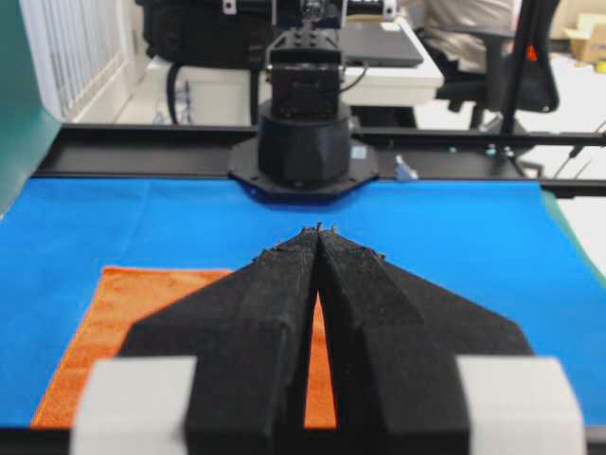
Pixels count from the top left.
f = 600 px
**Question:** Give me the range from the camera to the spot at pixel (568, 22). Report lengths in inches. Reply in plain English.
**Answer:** The camera is 160.5 inches from the spot at pixel (568, 22).

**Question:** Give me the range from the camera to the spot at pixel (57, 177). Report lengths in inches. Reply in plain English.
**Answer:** The camera is 32.6 inches from the spot at pixel (57, 177).

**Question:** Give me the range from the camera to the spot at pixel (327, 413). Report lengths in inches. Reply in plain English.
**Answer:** The camera is 18.5 inches from the spot at pixel (327, 413).

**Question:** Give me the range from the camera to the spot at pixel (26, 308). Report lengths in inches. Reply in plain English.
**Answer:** The camera is 23.0 inches from the spot at pixel (26, 308).

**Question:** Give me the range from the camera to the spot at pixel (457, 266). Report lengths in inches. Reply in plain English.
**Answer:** The camera is 25.9 inches from the spot at pixel (457, 266).

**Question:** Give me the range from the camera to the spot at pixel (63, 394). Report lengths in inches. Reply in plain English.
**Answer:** The camera is 19.2 inches from the spot at pixel (63, 394).

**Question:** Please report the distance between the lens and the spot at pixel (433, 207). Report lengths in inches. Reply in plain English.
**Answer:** That's 30.2 inches.

